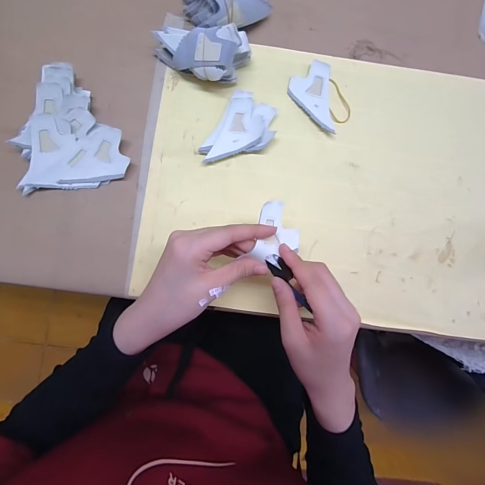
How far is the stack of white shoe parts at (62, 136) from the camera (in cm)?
32.7
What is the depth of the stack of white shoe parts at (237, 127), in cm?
34.1
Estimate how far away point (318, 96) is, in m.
0.347
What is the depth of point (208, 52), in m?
0.308
